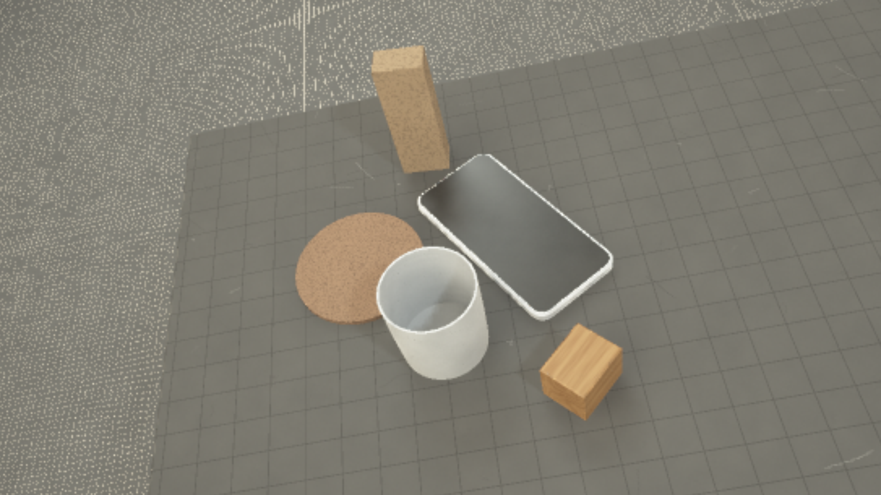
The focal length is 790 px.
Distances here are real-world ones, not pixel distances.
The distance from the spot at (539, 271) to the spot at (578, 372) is 3.7 inches.
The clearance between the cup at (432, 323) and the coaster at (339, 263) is 0.5 inches.
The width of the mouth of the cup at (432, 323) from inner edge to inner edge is 2.3 inches.
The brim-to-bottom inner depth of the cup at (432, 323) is 2.4 inches.
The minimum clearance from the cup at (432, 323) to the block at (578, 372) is 1.8 inches.
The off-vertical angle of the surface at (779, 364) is 90 deg.
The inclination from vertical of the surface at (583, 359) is 90 deg.
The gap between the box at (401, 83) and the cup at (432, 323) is 4.7 inches.
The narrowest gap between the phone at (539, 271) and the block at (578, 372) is 1.1 inches.
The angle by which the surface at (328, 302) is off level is 0 deg.
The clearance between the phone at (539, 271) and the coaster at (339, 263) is 0.6 inches.
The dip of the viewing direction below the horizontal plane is 52 deg.
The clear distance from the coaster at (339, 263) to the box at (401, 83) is 1.7 inches.
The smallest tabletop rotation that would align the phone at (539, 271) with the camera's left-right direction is 53 deg.
